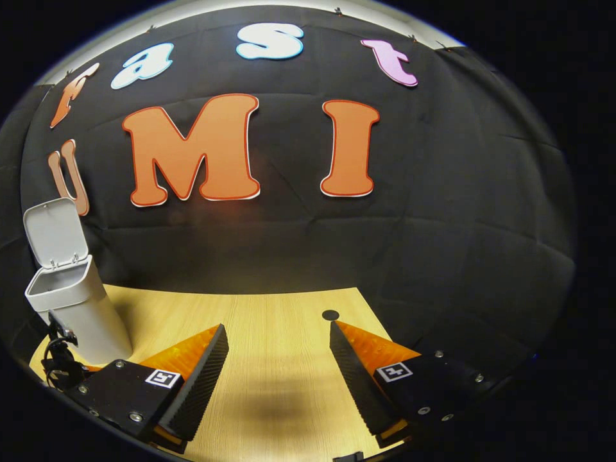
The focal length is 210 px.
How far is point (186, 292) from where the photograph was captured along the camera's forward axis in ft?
2.048

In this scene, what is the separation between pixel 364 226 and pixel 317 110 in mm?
428

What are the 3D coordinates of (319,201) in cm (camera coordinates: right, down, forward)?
(3.6, -9.6, 59.8)

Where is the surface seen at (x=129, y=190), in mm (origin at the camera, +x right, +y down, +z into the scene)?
(-509, -144, 425)

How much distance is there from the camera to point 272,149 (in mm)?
500

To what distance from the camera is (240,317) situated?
585 millimetres

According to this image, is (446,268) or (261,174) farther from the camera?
(446,268)

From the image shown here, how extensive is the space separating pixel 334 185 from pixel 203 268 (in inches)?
19.79

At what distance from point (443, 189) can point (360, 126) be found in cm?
44.3

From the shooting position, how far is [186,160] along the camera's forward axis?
43.9 centimetres

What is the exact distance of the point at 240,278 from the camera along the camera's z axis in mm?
647

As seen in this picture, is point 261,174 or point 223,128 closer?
point 223,128

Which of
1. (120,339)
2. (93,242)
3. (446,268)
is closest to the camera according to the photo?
(120,339)

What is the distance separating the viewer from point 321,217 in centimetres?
62.1

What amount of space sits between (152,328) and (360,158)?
876 mm

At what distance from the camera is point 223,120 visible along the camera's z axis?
0.422 meters

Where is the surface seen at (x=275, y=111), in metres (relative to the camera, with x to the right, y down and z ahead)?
(-0.069, -0.358, 0.457)

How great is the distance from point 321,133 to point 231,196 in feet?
1.031

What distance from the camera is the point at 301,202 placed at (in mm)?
584

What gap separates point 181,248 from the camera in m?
0.548

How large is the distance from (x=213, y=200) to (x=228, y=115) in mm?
265

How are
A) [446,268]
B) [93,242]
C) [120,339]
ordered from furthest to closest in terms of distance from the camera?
[446,268]
[93,242]
[120,339]

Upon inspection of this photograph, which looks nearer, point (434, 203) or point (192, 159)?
point (192, 159)
